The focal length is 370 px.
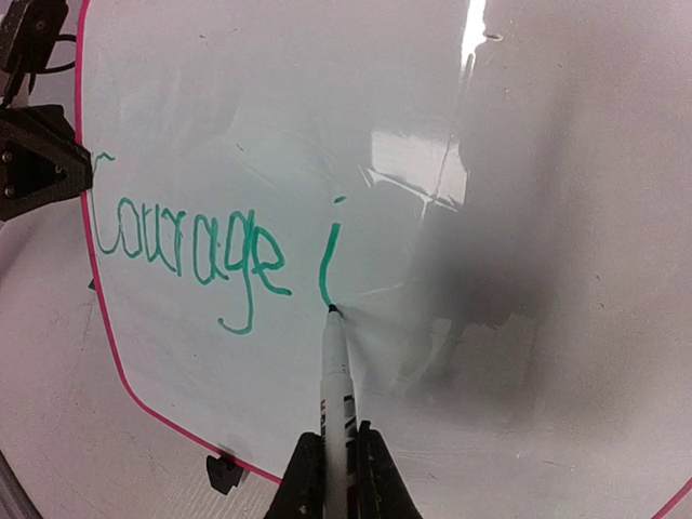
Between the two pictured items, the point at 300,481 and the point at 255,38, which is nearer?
the point at 300,481

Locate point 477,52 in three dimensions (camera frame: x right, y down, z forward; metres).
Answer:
(0.039, -0.059, 0.089)

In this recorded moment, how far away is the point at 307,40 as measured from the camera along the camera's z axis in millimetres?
106

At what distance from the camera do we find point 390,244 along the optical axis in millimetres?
120

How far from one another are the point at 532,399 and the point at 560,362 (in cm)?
1.9

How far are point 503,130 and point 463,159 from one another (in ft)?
0.049

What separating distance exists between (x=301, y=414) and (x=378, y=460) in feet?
0.324

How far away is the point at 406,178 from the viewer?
11.1cm

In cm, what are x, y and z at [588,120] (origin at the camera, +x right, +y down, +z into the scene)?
(7.0, -3.9, 8.3)

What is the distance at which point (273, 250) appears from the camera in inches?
5.47

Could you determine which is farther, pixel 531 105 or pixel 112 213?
pixel 112 213

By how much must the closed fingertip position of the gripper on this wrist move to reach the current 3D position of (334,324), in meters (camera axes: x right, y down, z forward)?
(-0.004, -0.027, 0.044)

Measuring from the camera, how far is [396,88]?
0.334ft

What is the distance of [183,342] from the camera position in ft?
0.600

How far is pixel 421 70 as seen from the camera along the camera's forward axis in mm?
97

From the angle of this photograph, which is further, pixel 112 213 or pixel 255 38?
pixel 112 213

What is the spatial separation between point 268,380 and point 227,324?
32 mm

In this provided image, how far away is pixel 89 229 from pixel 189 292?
86 mm

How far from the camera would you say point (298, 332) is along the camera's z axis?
0.485 feet

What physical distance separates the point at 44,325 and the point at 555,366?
47.1cm

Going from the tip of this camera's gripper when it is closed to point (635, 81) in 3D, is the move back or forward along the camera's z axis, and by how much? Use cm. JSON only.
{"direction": "back", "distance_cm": 2.1}

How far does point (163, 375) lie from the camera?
0.670ft

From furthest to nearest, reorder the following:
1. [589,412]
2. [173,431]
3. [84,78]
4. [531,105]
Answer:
1. [173,431]
2. [84,78]
3. [589,412]
4. [531,105]

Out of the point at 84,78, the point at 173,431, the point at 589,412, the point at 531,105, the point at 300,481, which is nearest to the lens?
the point at 300,481

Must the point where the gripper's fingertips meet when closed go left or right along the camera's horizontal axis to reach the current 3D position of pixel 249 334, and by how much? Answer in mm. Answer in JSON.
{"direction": "left", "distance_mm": 42}

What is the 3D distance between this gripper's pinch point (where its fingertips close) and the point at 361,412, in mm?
60

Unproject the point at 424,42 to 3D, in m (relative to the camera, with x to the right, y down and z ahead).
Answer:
(0.025, -0.063, 0.094)
